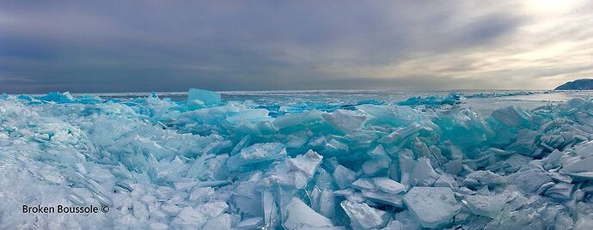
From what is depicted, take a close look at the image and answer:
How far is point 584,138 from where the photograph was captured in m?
3.83

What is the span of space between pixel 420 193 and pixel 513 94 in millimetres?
28161

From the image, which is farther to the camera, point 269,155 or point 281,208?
point 269,155

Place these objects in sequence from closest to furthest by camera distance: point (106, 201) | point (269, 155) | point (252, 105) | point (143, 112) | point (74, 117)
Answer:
point (106, 201)
point (269, 155)
point (74, 117)
point (143, 112)
point (252, 105)

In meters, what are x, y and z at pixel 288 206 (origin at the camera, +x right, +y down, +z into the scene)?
(-0.07, 0.78, 2.93)

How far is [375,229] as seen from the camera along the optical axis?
2.68 m

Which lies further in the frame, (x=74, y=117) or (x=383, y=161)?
(x=74, y=117)

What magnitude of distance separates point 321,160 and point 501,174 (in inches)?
72.9

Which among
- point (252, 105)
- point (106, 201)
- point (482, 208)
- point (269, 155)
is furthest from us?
point (252, 105)

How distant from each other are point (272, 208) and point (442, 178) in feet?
5.36

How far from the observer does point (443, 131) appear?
14.2ft

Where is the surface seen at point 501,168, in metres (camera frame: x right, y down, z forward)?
(2.20, 0.58, 3.69)

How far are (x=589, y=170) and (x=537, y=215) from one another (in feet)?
2.96

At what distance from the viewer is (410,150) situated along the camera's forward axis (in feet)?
12.4

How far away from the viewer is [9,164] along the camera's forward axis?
3.36 metres

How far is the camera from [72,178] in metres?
3.43

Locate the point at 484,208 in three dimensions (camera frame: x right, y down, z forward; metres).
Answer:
(1.40, 0.70, 2.56)

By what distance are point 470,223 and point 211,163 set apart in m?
2.81

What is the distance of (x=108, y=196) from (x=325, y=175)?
2093mm

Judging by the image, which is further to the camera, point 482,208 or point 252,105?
point 252,105

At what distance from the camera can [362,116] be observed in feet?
13.4

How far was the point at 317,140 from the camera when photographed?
403 centimetres

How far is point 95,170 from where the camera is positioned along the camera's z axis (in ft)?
12.6
